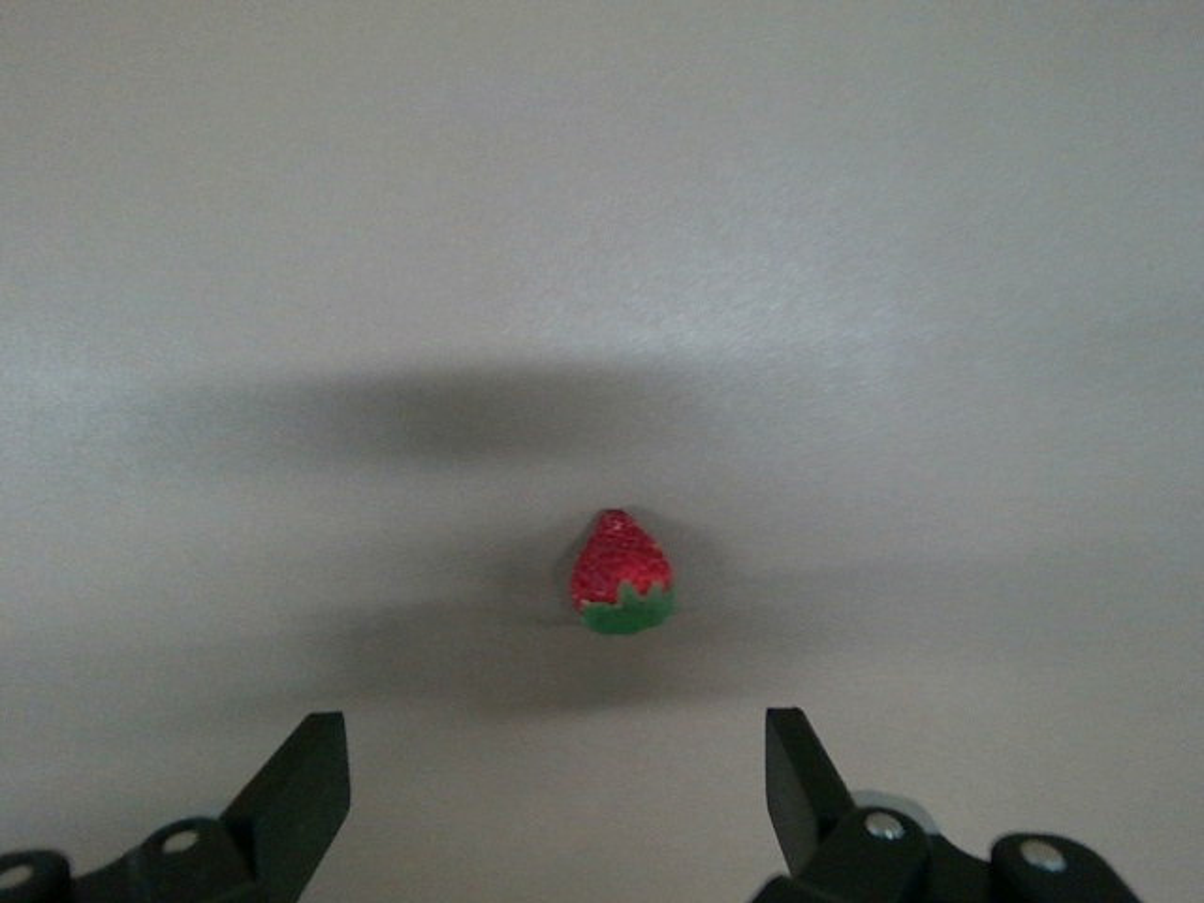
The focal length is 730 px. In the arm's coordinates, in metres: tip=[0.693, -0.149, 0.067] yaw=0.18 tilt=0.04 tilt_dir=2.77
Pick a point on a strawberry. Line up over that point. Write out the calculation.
Strawberry: at (621, 584)
Where the gripper would land: (580, 609)
Offset right in the image ≈ 0.014 m
Offset up in the image ≈ 0.017 m
Image right, in the arm's axes = (cos(yaw), sin(yaw)) = (cos(0.18), sin(0.18)) = (0.984, 0.179)
Image up, in the arm's axes = (-sin(yaw), cos(yaw)) = (-0.179, 0.984)
Move = offset right × image right + offset up × image up = 0.014 × (0.984, 0.179) + 0.017 × (-0.179, 0.984) = (0.011, 0.019) m
New position = tip + move = (0.693, -0.149) + (0.011, 0.019) = (0.704, -0.130) m
Length of the move = √(0.011² + 0.019²) = 0.022 m
Already lined up (within 0.02 m)? 0.022 ≥ 0.02, so no
